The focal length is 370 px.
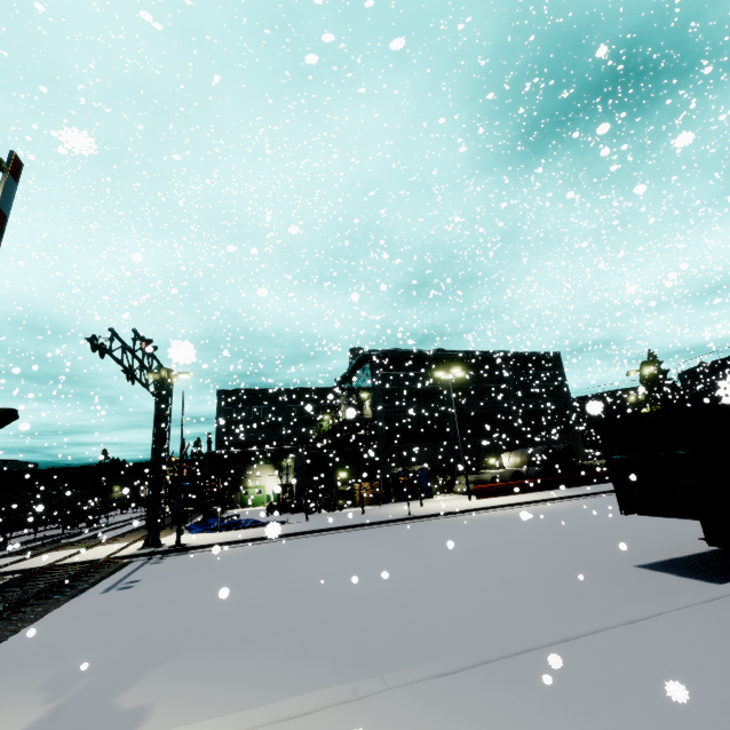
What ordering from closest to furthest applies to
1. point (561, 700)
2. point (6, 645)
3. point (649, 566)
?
point (561, 700) → point (6, 645) → point (649, 566)

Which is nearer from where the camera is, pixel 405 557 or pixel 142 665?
pixel 142 665

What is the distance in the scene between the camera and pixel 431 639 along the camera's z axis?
620 cm

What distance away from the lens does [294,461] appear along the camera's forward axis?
32.7 m

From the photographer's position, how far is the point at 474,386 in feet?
133

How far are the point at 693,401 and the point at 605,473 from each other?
97.7 ft

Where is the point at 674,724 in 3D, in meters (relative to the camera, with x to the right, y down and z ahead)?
(2.90, 3.39, 3.42)

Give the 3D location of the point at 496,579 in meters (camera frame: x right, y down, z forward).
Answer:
(3.25, 5.37, 9.07)

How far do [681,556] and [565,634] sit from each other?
6.93 meters

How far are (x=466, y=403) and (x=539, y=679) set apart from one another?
36520 millimetres

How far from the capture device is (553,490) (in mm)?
28957

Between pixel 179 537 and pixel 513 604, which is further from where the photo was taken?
pixel 179 537

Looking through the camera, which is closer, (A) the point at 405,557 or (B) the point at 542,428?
(A) the point at 405,557

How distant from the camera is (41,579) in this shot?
13.6m

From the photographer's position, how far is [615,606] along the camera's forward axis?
680cm

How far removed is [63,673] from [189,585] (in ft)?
17.4

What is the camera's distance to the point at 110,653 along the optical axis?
6.82 meters

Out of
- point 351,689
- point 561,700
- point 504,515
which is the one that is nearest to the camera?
point 561,700

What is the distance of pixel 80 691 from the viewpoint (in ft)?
18.2

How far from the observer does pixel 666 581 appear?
25.7 ft

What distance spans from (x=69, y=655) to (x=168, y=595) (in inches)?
140

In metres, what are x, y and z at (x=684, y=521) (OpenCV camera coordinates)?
(12.20, 6.02, 13.94)

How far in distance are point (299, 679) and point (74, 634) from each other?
20.2 ft
